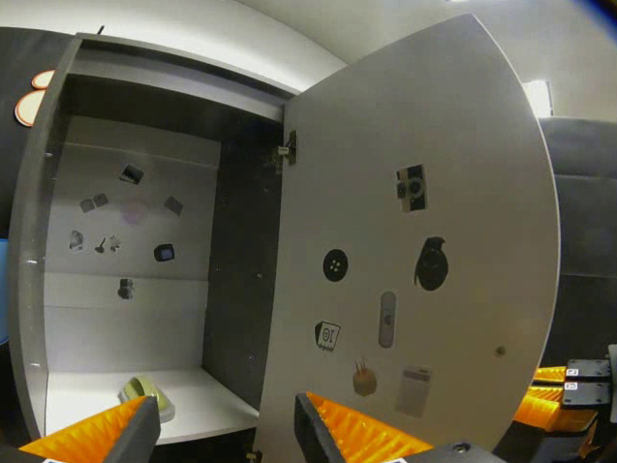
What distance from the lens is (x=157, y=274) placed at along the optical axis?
588 mm

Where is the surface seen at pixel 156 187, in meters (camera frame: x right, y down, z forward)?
(-0.319, -0.113, 0.600)

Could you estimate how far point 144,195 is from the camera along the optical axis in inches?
22.87

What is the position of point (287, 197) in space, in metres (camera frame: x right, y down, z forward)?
(-0.031, -0.058, 0.462)

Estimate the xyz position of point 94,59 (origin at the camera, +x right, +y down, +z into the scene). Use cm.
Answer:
(-25.9, -27.6, 28.2)

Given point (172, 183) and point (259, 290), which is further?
point (172, 183)

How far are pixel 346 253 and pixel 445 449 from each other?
11.57 inches

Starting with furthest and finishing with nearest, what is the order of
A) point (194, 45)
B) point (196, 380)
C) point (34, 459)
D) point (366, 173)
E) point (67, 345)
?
point (194, 45) → point (196, 380) → point (67, 345) → point (366, 173) → point (34, 459)

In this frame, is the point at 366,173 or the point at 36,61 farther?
the point at 36,61

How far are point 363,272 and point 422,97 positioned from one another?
0.23 m

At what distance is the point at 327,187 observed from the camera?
40.2 centimetres

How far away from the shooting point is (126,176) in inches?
21.75

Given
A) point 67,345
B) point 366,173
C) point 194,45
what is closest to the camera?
point 366,173

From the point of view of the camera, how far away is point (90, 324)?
0.47 m

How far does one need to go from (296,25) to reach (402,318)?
5.964ft

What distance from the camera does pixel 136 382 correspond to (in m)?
0.41

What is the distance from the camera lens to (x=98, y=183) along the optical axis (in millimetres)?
509

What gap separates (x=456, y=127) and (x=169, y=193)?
57.1 centimetres

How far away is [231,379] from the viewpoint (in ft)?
1.76

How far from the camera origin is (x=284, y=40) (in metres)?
1.35

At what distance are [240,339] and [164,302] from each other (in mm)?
200

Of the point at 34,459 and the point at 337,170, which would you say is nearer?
the point at 34,459

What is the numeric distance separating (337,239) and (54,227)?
20.16 inches
